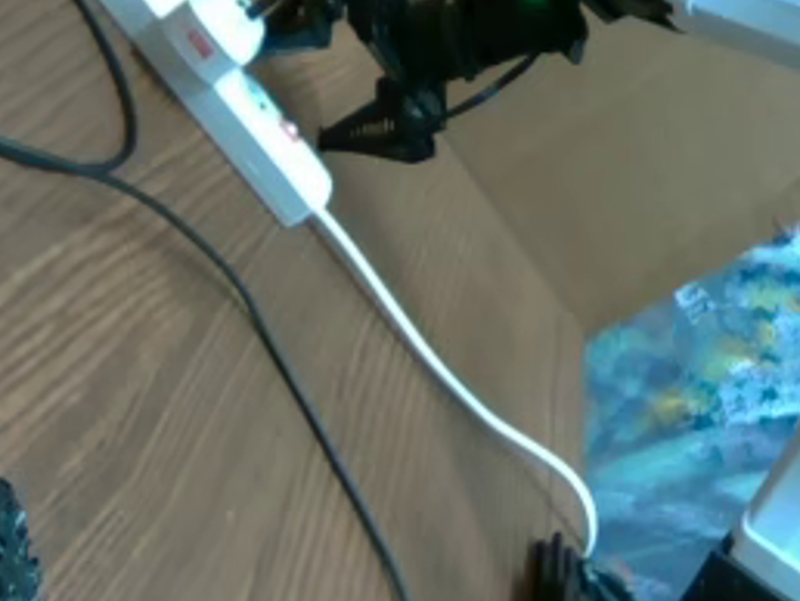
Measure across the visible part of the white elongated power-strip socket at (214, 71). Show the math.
Real size ≈ 6.3 cm
Opposite edges: (181, 98), (263, 32)
Size in pixels = sqrt((263 - 181)^2 + (98 - 32)^2) = 105 px
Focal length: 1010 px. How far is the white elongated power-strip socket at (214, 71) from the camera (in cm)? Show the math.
Depth = focal length * real size / size in pixels = 1010 * 6.3 / 105 = 60.6 cm
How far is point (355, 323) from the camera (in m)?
0.646
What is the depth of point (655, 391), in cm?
114.7
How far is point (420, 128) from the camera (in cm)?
66.6
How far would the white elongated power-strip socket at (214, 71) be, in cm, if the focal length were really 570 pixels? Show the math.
Depth = focal length * real size / size in pixels = 570 * 6.3 / 105 = 34.2 cm
